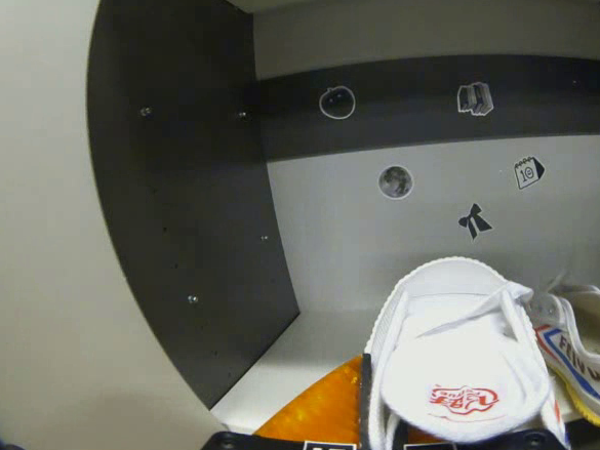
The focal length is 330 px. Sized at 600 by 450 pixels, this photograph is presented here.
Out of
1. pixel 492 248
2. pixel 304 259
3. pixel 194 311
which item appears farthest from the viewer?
pixel 304 259

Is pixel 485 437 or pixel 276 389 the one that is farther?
pixel 276 389

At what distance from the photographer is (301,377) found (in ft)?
0.919

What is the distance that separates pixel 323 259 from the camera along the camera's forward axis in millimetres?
428

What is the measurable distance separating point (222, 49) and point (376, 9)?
18.6 cm

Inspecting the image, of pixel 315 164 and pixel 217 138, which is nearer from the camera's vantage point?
pixel 217 138

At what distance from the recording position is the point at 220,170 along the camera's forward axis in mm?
304

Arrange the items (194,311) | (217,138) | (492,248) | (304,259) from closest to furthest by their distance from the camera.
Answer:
1. (194,311)
2. (217,138)
3. (492,248)
4. (304,259)

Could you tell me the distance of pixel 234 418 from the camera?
218 mm

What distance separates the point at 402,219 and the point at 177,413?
332 mm

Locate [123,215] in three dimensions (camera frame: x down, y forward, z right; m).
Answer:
(-0.005, 0.181, -0.110)

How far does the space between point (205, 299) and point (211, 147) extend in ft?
0.496

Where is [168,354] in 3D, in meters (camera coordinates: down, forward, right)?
(0.098, 0.199, -0.096)

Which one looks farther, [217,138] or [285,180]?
[285,180]

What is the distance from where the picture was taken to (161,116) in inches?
8.57

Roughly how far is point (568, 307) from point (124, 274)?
0.949 feet

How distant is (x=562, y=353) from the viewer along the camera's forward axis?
152 mm

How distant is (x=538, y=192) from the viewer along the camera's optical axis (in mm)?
322

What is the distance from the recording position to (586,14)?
213mm

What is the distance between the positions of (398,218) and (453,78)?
20.4 cm

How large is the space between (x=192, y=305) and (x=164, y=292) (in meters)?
0.035

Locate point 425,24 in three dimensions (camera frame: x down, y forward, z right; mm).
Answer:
(-266, 292, 126)

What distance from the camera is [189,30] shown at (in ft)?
0.767
